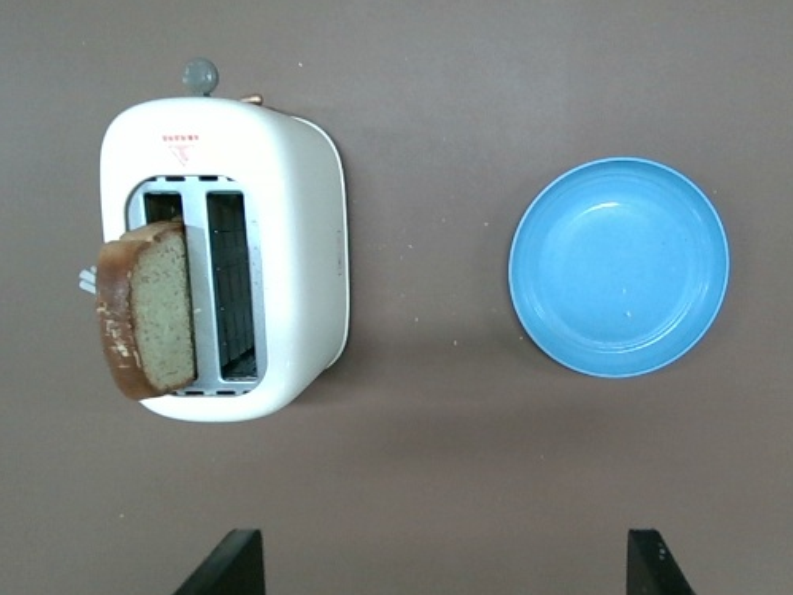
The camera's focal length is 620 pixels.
**Question:** To point my fingers straight at the blue plate seen at column 620, row 247, up or down in my image? Tell me briefly.
**Answer:** Up, as the camera sees it.

**Question:** gap between jaw tips and the slice seen at column 143, row 301 in cm? Round it. Tell me briefly.
**Answer:** 29 cm.

**Question:** For alignment with the blue plate seen at column 620, row 247, what lateral step should the arm take in cm? Round it. Tell me briefly.
**Answer:** I'd say 13 cm right.

